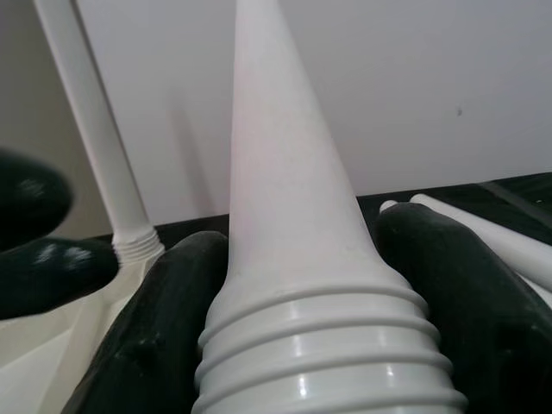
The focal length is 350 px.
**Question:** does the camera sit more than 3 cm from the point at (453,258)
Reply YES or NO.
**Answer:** YES.

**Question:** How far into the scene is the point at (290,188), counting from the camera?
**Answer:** About 7.7 cm.

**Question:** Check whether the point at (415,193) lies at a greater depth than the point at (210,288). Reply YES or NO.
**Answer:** YES.

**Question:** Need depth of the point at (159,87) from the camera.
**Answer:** About 50.3 cm.

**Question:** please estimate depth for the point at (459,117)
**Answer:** About 45.1 cm.

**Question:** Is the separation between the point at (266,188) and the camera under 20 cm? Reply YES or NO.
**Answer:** YES.

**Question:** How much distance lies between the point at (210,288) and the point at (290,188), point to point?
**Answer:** About 2.7 cm.

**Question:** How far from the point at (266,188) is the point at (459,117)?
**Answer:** About 45.5 cm.

